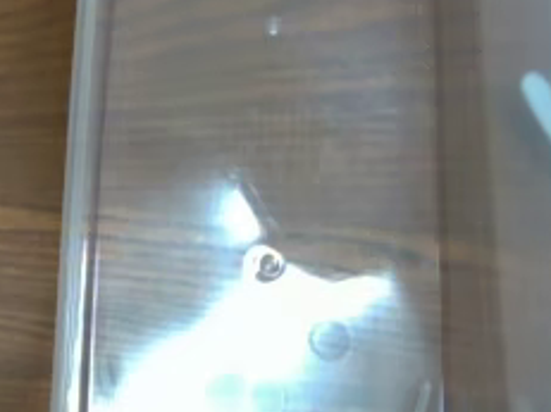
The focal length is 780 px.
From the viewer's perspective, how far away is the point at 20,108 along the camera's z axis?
0.35 m

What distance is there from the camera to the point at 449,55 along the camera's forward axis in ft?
1.37

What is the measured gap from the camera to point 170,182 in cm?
36.2

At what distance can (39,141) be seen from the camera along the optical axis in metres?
0.35

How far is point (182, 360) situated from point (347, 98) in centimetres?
15.2

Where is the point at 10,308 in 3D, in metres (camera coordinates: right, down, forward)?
(-0.116, 0.045, 0.324)

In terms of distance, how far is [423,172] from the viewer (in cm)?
39.6

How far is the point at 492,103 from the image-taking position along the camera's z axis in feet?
1.35

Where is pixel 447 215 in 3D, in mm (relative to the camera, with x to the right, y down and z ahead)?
(77, 5, 391)

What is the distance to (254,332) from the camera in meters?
0.35

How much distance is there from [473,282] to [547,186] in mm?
73

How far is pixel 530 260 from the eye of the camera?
39.0 cm

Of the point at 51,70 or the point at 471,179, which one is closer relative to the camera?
the point at 51,70

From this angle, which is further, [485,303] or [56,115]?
[485,303]

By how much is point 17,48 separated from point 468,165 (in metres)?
0.22

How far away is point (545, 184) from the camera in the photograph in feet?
1.08

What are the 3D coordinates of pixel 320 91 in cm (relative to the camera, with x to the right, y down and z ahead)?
(1.9, -5.5, 39.5)

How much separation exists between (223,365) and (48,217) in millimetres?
103

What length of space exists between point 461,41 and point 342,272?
5.37 inches

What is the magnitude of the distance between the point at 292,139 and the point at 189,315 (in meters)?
0.10
